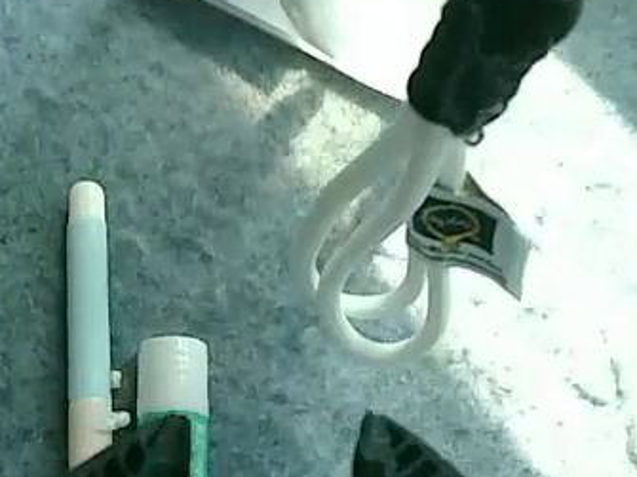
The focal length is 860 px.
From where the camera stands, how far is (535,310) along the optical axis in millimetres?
280

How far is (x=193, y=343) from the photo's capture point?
9.25 inches

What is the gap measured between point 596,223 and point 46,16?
0.658 ft

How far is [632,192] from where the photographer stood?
0.31m

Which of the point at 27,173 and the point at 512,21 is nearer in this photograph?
the point at 512,21

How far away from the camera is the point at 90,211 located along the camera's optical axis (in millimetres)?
255

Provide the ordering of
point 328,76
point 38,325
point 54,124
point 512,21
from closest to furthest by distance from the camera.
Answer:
1. point 512,21
2. point 38,325
3. point 54,124
4. point 328,76

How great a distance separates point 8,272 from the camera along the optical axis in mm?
249

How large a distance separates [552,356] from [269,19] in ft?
0.49

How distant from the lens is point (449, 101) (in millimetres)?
147

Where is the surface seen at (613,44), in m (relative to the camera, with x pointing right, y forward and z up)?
(0.110, 0.338, 0.073)

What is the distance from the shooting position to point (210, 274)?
0.26m

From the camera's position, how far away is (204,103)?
29.0 centimetres

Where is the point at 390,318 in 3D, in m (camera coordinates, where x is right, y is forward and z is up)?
(0.022, 0.267, -0.025)

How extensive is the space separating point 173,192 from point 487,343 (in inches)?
4.32

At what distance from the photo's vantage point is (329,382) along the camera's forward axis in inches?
10.02

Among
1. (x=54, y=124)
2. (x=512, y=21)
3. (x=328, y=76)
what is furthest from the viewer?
(x=328, y=76)

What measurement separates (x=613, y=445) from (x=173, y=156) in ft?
0.54

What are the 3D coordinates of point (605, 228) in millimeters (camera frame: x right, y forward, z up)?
(97, 300, 3)

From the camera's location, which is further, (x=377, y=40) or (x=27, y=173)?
(x=377, y=40)

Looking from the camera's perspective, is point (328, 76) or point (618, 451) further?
point (328, 76)

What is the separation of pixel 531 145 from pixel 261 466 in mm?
150
